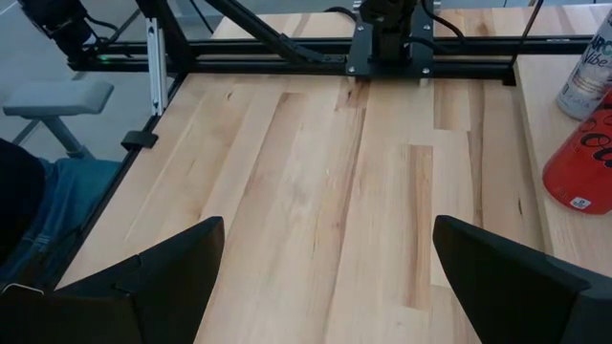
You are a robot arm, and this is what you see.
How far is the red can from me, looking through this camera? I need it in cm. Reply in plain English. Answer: The distance from the camera to the red can is 25.3 cm.
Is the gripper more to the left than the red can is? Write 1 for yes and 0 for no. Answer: 1
